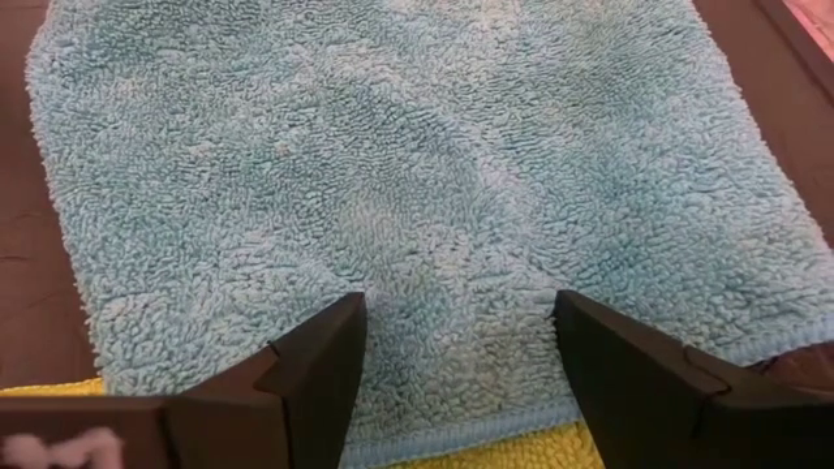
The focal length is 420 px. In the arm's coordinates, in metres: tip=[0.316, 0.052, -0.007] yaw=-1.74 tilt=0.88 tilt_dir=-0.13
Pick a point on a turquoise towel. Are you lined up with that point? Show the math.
Turquoise towel: pixel (459, 156)
Where the gripper would land if lowered straight down: (459, 317)
Offset right in the picture ≈ 0.003 m
Offset up in the picture ≈ 0.055 m
Picture right, in the arm's axes = (cos(yaw), sin(yaw)) = (cos(-1.74), sin(-1.74)) = (-0.168, -0.986)
Picture up, in the arm's axes = (-sin(yaw), cos(yaw)) = (0.986, -0.168)
Move = offset right × picture right + offset up × picture up = 0.003 × (-0.168, -0.986) + 0.055 × (0.986, -0.168) = (0.054, -0.012) m
Goal = tip + move = (0.316, 0.052) + (0.054, -0.012) = (0.370, 0.040) m
Distance to move = √(0.054² + (-0.012)²) = 0.055 m
Lined up (within 0.02 m)? 0.055 ≥ 0.02, so no
